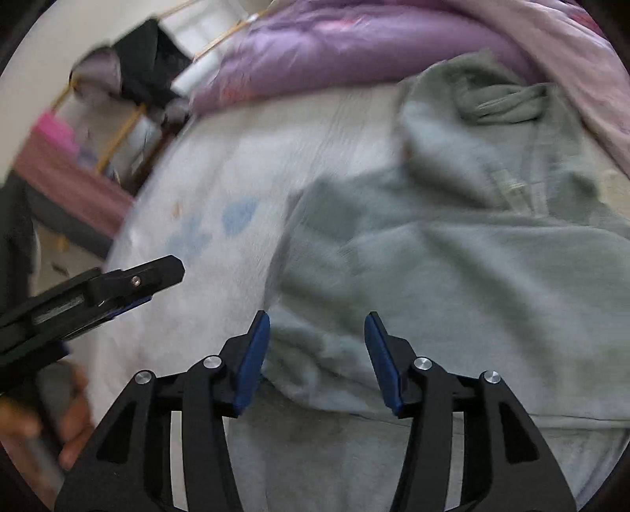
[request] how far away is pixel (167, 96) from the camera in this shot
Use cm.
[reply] It's about 84.8 cm away.
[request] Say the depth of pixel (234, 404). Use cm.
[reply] The depth is 6.3 cm.
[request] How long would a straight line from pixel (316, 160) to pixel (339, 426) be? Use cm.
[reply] Just about 29.4 cm.
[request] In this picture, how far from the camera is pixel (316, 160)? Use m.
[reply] Around 0.295 m.
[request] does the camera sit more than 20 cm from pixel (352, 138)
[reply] yes
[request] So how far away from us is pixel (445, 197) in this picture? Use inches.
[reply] Pixel (445, 197) sits about 8.2 in away.
